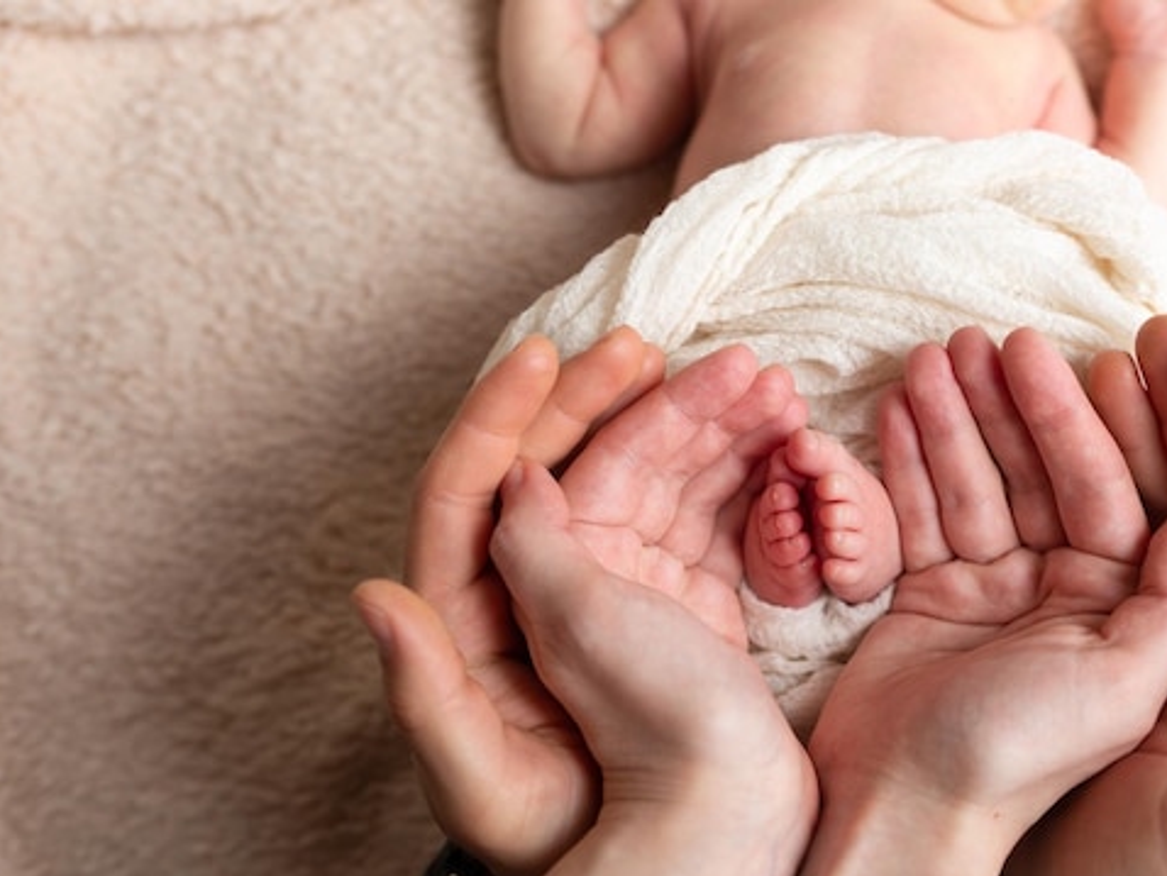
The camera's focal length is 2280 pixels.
Where along the depth axis is the textured blanket seen at (885, 294), counting from the camera in millimeters? No need to be exact.
about 725 millimetres
